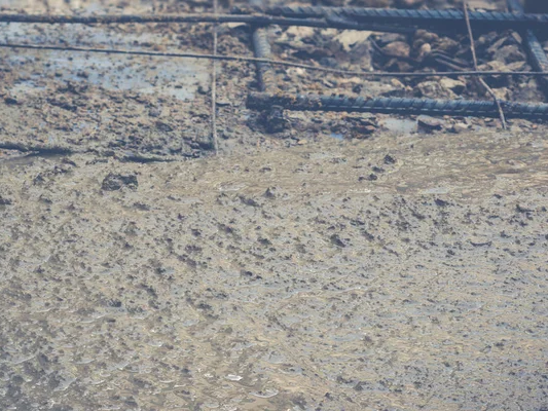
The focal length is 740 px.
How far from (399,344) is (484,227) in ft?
3.15

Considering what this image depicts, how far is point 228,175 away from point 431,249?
3.88 feet

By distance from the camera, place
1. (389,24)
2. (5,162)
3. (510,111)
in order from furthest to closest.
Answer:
(389,24) → (510,111) → (5,162)

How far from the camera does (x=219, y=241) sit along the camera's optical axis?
3557mm

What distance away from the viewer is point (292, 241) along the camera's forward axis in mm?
3604

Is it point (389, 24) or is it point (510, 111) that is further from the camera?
point (389, 24)

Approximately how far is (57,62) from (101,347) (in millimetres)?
2845

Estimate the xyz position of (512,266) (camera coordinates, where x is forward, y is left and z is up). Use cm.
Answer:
(355, -113, -29)

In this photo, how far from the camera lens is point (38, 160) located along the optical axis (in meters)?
4.10

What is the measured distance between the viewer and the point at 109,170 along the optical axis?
4.03m

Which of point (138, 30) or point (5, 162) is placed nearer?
point (5, 162)

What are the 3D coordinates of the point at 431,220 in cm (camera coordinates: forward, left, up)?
(380, -80, -8)

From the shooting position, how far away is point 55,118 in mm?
4567

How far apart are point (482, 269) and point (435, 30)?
2.85 meters

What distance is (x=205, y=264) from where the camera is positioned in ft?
11.2

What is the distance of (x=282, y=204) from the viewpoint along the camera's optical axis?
12.5 feet

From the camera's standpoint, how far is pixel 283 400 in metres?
2.84

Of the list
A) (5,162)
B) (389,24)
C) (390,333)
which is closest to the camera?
(390,333)

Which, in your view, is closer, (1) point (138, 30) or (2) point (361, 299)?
(2) point (361, 299)

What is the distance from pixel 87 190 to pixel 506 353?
2.17 m

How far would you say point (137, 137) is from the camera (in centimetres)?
442

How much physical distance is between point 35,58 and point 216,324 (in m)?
2.95

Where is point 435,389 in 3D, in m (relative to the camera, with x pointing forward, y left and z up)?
(2.94, -0.64, -0.73)
